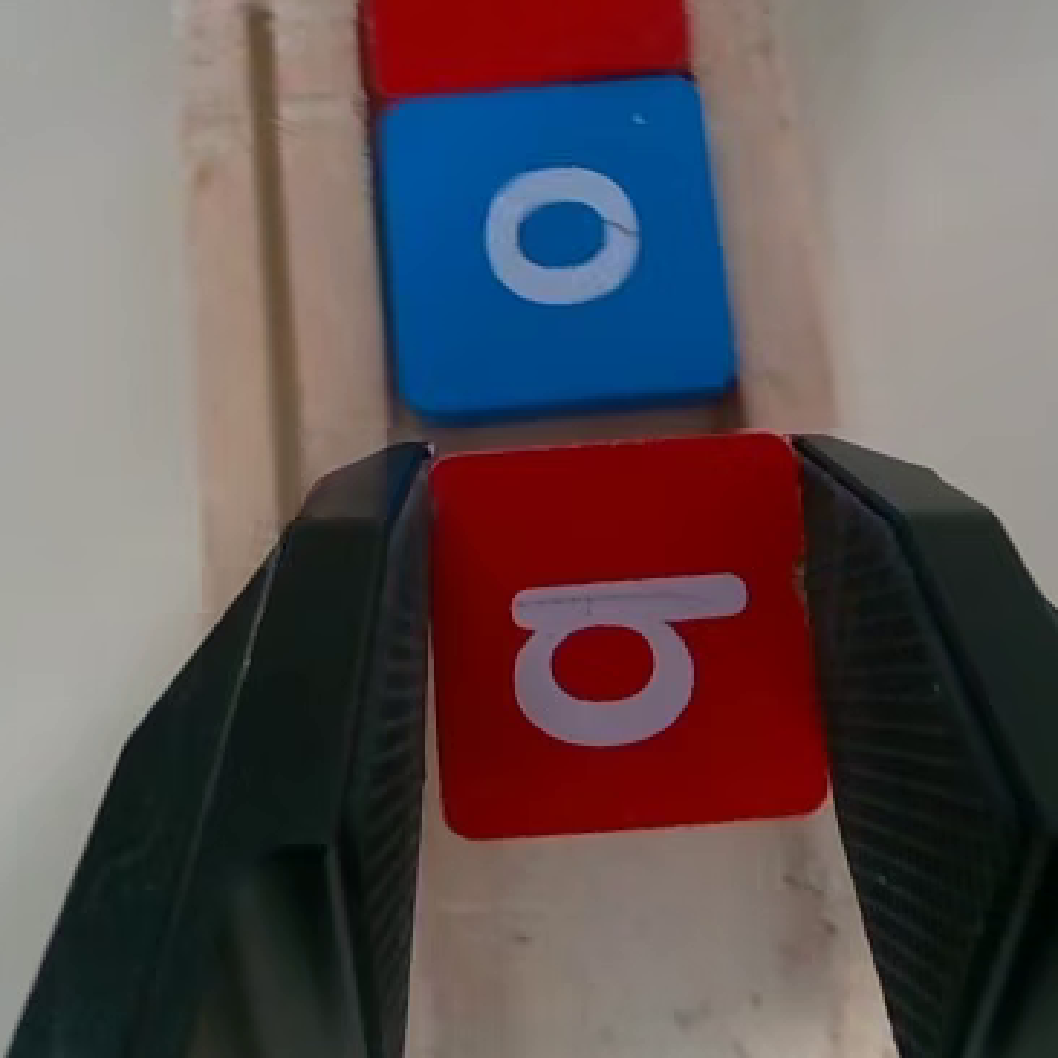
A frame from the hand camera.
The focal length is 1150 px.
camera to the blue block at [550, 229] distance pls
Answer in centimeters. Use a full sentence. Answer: The blue block at [550, 229] appears at a camera distance of 11.0 cm.
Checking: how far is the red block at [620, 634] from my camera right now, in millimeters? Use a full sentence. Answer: Relative to the camera, the red block at [620, 634] sits at a depth of 95 mm.
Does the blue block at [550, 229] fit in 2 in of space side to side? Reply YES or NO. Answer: YES
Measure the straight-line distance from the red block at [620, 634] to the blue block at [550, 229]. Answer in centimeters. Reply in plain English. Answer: Straight-line distance, the red block at [620, 634] to the blue block at [550, 229]: 3.9 cm.
